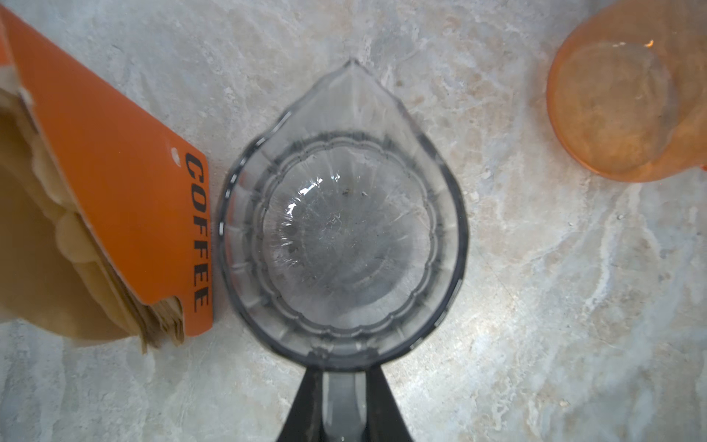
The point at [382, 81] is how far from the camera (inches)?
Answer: ~6.9 in.
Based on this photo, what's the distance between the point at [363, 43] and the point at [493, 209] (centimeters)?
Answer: ~14.2 cm.
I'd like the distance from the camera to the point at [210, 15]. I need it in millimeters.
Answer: ~179 mm.
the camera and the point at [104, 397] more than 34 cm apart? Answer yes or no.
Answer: No.
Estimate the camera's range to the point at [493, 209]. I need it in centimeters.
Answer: ~17.0 cm.
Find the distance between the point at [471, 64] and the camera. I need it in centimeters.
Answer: ~17.4 cm.
